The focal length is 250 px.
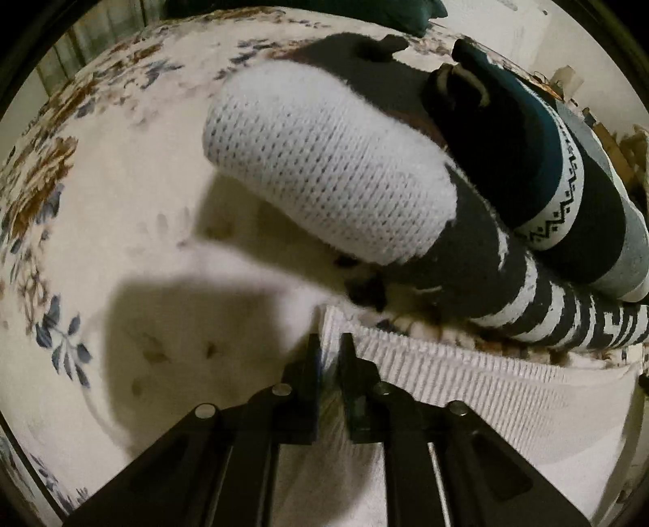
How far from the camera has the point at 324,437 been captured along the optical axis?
4.33 inches

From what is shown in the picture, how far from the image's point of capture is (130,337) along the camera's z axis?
0.386 feet

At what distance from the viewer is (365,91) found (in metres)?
0.22

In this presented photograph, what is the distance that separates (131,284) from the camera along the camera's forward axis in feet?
0.42

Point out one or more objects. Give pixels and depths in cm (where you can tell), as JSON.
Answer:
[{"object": "floral blanket", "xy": [121, 211], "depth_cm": 14.4}, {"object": "white garment", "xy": [466, 389], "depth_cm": 12.1}, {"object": "dark patterned sock", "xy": [559, 170]}, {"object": "striped sock", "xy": [466, 251]}]

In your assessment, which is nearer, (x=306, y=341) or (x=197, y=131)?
(x=306, y=341)

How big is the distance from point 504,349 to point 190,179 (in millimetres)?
268

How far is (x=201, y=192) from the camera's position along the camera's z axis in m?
0.15

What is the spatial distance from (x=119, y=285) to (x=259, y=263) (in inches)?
4.10

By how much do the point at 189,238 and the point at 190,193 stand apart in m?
0.04

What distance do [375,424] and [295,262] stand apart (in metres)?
0.10

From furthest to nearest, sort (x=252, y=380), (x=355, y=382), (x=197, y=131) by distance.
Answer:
(x=197, y=131) → (x=252, y=380) → (x=355, y=382)

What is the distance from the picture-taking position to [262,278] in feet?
0.45

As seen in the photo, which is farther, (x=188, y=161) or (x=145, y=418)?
(x=188, y=161)

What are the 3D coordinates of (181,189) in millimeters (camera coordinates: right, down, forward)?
(-106, -63, 154)

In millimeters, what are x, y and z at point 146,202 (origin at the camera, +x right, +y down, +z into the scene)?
(-137, -56, 148)

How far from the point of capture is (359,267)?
0.484ft

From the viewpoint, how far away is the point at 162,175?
0.16 meters
